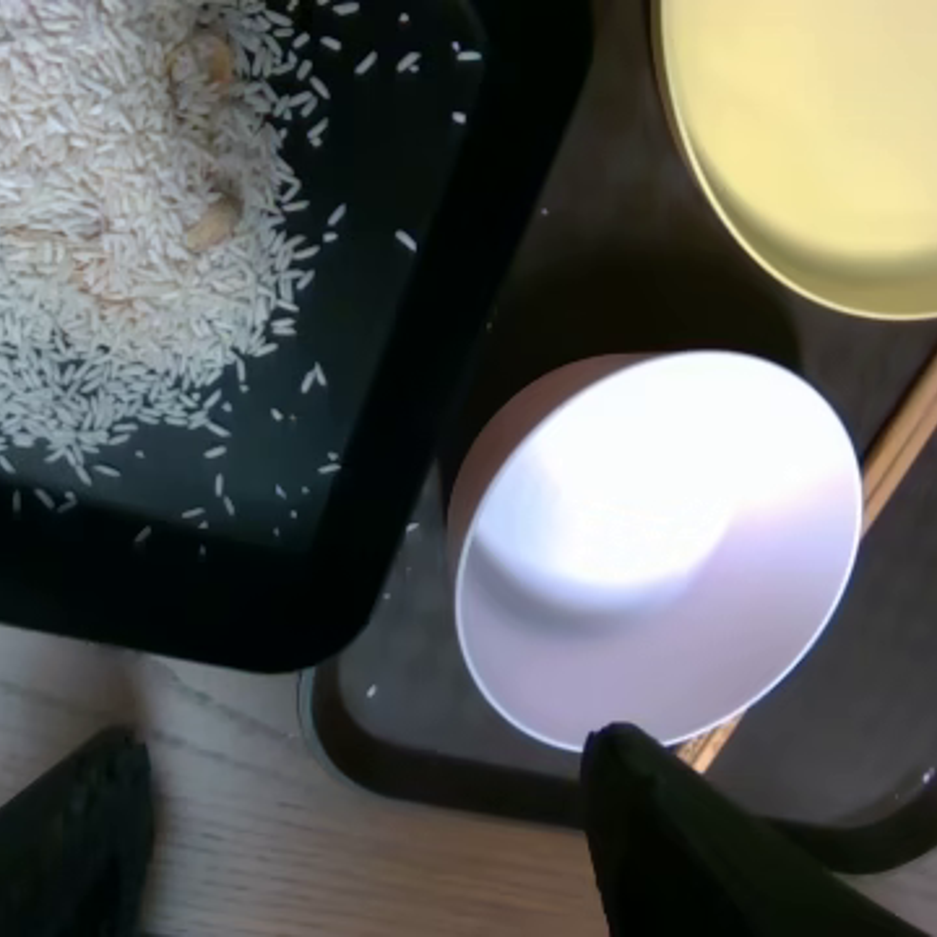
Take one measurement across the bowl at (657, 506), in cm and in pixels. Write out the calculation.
Physical span: about 11.3 cm
Edges: (457, 560), (857, 538)
Apparent span = sqrt((857 - 457)^2 + (560 - 538)^2) = 401 px
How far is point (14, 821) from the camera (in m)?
0.07
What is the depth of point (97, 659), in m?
0.26
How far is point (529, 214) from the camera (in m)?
0.20
